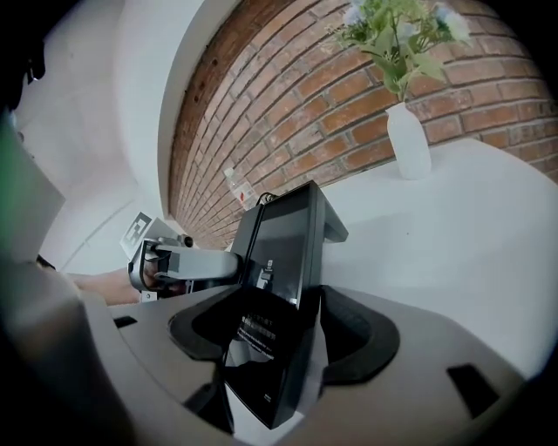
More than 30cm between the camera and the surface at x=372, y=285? no
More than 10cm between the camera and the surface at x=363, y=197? yes
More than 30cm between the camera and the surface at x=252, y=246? no
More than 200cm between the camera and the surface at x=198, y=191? no
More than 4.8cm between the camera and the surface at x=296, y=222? yes
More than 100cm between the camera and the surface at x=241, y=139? no
